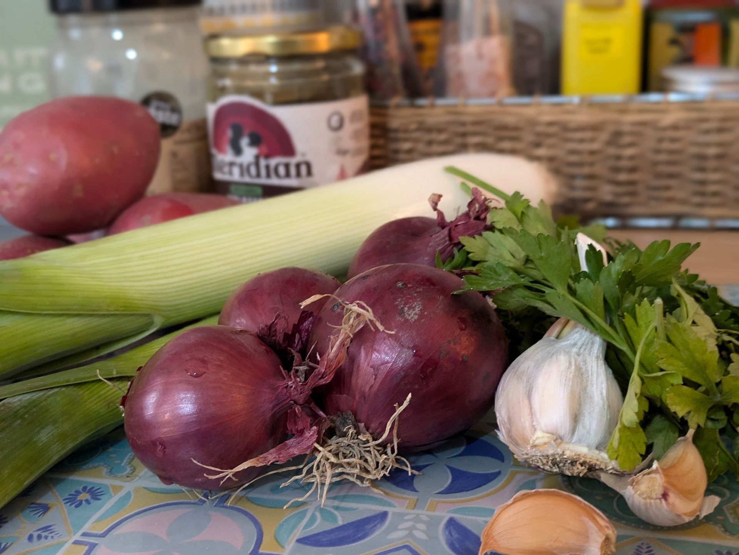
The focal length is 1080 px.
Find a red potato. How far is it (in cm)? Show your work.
Position in the image: (167, 209)
Edges: (111, 227), (236, 200)
Size in the image = sqrt((236 - 111)**2 + (227 - 200)**2) = 128 px
Physical size ~ 6.5 cm
Distance = focal length * physical size / size in the image = 1080 * 6.5 / 128 = 54.8 cm
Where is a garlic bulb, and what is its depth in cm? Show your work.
Position in the image: (562, 397)
Edges: (553, 471), (582, 233)
Size in the image = sqrt((582 - 553)**2 + (471 - 233)**2) = 240 px
Physical size ~ 8.2 cm
Distance = focal length * physical size / size in the image = 1080 * 8.2 / 240 = 36.9 cm
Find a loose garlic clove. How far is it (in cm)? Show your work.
Position in the image: (668, 488)
Edges: (624, 497), (706, 477)
Size in the image = sqrt((706 - 624)**2 + (497 - 477)**2) = 84 px
Physical size ~ 2.8 cm
Distance = focal length * physical size / size in the image = 1080 * 2.8 / 84 = 36.0 cm
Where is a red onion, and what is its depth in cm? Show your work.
Position in the image: (415, 354)
Edges: (321, 311), (494, 392)
Size in the image = sqrt((494 - 321)**2 + (392 - 311)**2) = 191 px
Physical size ~ 6.7 cm
Distance = focal length * physical size / size in the image = 1080 * 6.7 / 191 = 37.9 cm
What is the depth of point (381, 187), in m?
0.534
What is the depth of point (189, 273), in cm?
46.9
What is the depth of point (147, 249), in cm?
46.8
